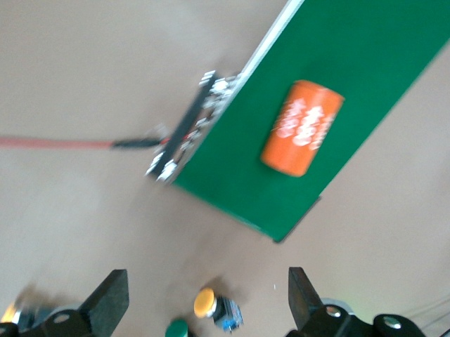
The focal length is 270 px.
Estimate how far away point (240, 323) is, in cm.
42.7
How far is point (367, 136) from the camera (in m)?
0.290
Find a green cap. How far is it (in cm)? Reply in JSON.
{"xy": [178, 327], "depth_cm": 42.9}
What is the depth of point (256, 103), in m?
0.263
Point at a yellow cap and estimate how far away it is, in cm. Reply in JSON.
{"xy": [205, 301], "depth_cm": 39.9}
